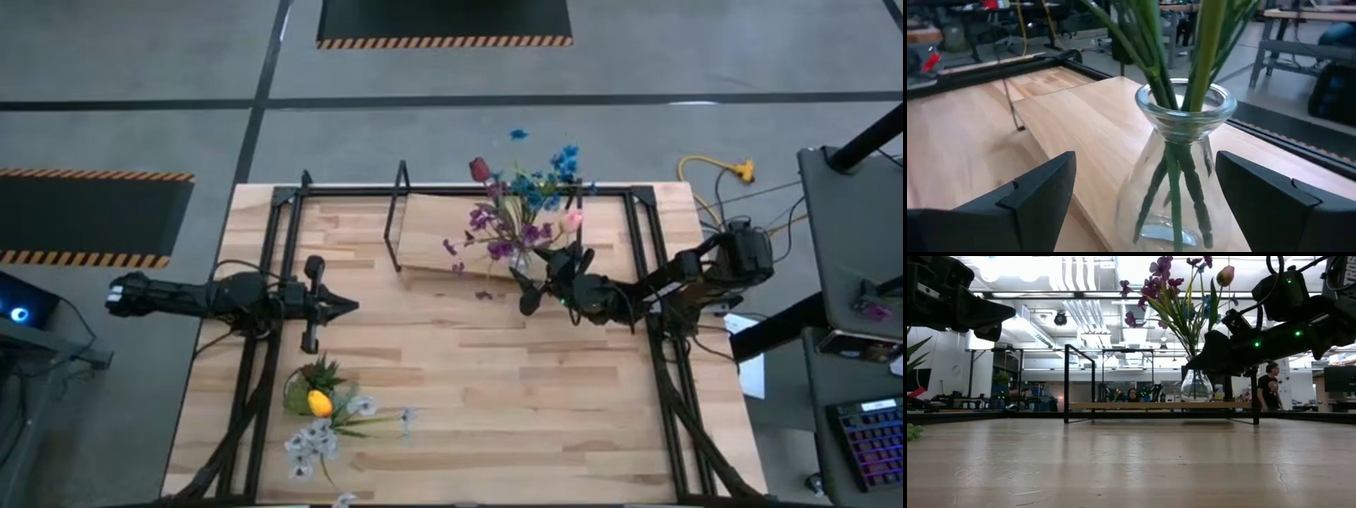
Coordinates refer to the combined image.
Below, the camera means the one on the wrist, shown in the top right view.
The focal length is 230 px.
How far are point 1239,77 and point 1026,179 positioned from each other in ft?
10.743

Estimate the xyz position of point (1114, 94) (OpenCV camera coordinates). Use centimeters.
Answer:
(-2.4, -4.7, 35.9)

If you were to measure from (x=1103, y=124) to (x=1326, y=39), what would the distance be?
3056 millimetres

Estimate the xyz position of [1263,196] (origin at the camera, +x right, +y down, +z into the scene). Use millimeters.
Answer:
(44, 24, 74)

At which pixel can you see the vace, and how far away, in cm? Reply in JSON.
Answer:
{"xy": [1177, 174], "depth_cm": 12.3}

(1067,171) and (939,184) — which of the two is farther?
(939,184)

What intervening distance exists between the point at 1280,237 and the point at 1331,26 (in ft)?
10.616

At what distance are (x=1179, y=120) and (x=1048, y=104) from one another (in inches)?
10.61

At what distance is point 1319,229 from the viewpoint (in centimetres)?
5.5

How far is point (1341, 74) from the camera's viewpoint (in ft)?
5.878

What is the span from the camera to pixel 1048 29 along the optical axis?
427.4 centimetres

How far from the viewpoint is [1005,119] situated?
38.0cm

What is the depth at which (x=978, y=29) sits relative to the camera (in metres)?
3.701

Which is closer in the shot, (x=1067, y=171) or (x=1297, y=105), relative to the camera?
(x=1067, y=171)

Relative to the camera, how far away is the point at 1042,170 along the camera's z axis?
84 mm

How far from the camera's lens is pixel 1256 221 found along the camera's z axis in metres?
0.078

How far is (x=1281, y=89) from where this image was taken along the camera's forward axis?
2.571 m
